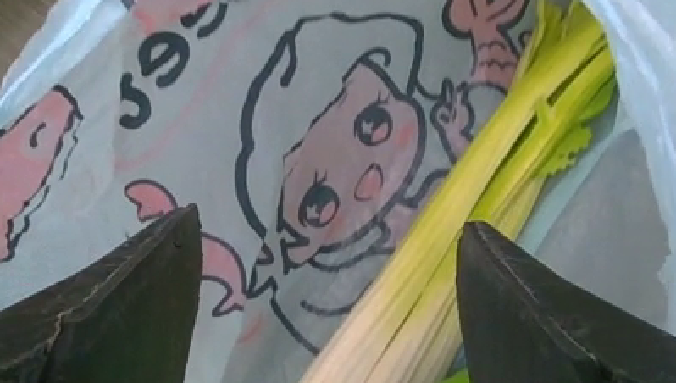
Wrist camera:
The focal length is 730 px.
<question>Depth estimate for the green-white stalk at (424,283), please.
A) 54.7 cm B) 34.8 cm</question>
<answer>B)</answer>
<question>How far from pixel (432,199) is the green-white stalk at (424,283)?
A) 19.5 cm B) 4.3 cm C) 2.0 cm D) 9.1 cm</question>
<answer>B)</answer>
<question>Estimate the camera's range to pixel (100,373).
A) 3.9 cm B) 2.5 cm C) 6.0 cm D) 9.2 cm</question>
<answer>D)</answer>
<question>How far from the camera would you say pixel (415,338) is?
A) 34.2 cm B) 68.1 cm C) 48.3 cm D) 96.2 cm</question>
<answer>A)</answer>
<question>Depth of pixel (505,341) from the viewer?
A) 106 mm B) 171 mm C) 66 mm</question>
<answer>A)</answer>
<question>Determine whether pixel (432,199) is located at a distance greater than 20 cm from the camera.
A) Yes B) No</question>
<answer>A)</answer>
